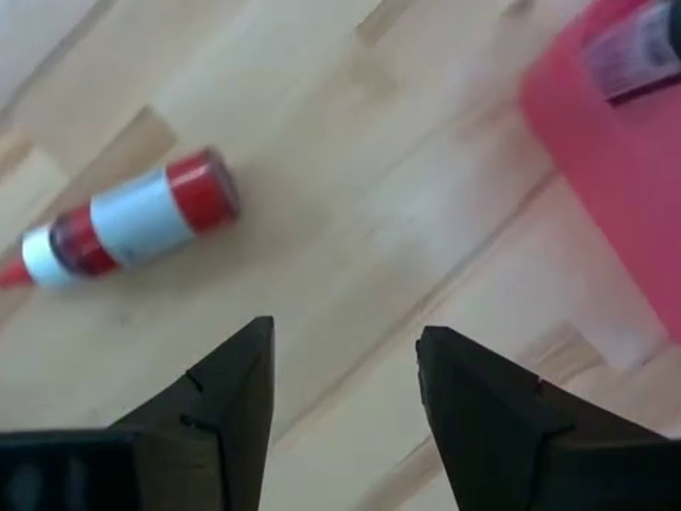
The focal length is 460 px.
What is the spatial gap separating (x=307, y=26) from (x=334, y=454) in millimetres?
216

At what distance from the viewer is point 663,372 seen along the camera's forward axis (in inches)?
9.75

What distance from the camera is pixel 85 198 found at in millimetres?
220

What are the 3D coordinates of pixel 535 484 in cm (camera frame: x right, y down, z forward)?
(2.7, 3.1, 6.4)

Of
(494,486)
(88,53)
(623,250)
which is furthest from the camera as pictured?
(623,250)

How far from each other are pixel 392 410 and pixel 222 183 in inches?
5.65

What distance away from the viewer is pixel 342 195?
0.749 ft

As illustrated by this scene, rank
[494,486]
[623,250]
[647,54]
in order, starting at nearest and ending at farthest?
[494,486] → [647,54] → [623,250]

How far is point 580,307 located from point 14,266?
0.903 ft

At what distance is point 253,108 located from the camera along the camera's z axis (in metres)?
0.221

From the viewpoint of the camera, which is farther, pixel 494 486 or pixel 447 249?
pixel 447 249

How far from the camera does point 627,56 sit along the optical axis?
0.179m

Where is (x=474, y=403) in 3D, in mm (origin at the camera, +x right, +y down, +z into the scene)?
(23, 25, 79)

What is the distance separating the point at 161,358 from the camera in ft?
0.753

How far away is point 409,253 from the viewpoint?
0.765ft

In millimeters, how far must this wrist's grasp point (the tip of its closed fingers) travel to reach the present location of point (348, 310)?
124

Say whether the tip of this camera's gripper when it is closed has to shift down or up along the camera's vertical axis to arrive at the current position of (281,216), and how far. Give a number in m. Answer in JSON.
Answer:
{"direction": "up", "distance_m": 0.039}

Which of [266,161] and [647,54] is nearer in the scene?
[647,54]

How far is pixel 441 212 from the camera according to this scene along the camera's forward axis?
23.2 cm

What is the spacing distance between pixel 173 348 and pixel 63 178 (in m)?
0.101

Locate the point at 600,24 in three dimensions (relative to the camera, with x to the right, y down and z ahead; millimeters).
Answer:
(125, -111, 229)

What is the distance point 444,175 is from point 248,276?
10.9 centimetres

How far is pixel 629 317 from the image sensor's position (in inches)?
9.59

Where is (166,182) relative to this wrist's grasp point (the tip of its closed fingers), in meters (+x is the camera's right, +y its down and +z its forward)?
(-0.077, -0.051, 0.081)

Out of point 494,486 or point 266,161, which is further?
point 266,161

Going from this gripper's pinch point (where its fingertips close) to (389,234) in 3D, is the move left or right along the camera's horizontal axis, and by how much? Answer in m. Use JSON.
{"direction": "right", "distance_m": 0.021}

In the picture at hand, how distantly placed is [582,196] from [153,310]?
0.222m
